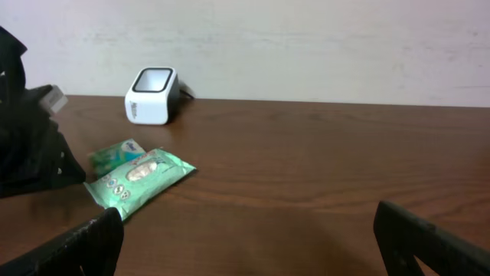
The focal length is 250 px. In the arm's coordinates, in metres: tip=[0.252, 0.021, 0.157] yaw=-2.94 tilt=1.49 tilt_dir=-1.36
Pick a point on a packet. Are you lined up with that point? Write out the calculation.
Packet: at (143, 176)
Going straight down, the gripper lands: below the image
Gap right in the image ~ -0.135 m
Gap up in the image ~ 0.192 m
Image right, in the arm's axes = (cos(yaw), sin(yaw)) = (cos(-2.94), sin(-2.94)) = (-0.980, -0.200)
Image up, in the arm's axes = (-sin(yaw), cos(yaw)) = (0.200, -0.980)
Move = gap right * image right + gap up * image up = -0.135 * (-0.980, -0.200) + 0.192 * (0.200, -0.980) = (0.171, -0.161) m
Target = tip + move = (0.252, 0.021) + (0.171, -0.161) = (0.423, -0.140) m
Length of the move = sqrt(0.171**2 + (-0.161)**2) = 0.235 m
Lined up (within 0.02 m)? 0.235 >= 0.02, so no
